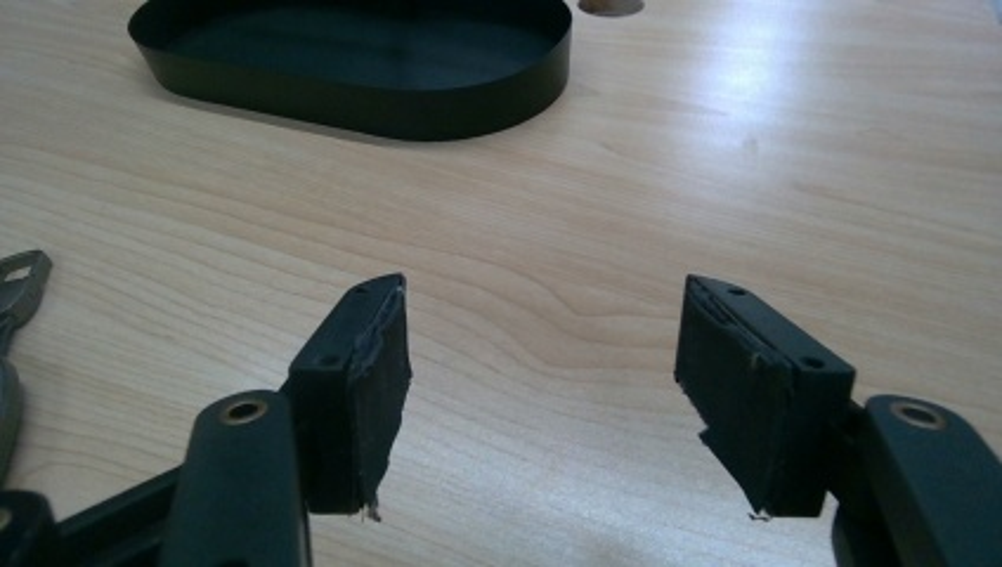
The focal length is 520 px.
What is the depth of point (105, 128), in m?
0.30
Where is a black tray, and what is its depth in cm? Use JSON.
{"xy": [407, 69], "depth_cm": 32.7}
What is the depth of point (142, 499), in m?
0.06
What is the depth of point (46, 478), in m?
0.16
